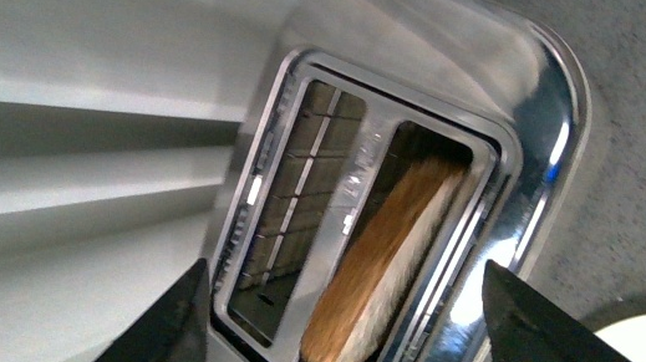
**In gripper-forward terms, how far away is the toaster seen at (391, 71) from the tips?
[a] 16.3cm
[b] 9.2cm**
a

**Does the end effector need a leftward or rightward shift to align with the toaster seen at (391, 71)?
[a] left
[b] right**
b

